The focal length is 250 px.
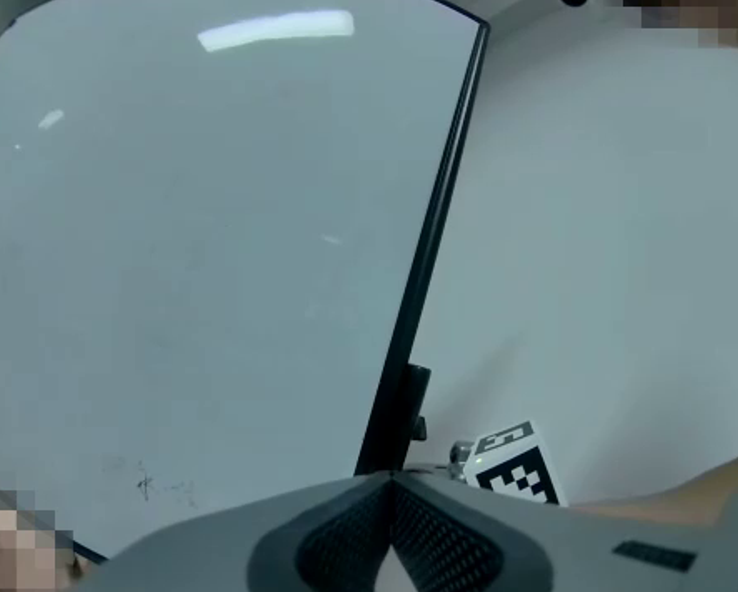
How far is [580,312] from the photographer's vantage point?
51.4 cm

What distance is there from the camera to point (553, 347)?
1.776 ft

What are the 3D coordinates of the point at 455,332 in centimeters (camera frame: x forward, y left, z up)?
(84.0, -30.3, -12.3)

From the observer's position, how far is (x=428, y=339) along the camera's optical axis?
936mm

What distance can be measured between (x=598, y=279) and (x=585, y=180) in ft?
1.104

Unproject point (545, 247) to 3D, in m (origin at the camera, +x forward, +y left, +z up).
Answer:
(0.660, -0.518, 0.163)

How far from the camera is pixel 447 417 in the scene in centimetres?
73.2

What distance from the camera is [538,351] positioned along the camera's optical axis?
1.880 feet

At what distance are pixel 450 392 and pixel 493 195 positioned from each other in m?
0.761

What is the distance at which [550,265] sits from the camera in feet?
2.060

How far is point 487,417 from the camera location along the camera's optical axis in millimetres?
620

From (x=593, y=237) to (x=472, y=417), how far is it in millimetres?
625

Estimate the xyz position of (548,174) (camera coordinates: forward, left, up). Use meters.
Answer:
(0.722, -0.592, 0.439)

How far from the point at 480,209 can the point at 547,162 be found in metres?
0.301

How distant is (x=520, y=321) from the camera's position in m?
0.651

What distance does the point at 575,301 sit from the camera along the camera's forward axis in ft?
1.753

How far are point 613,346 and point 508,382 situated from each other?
0.952 feet
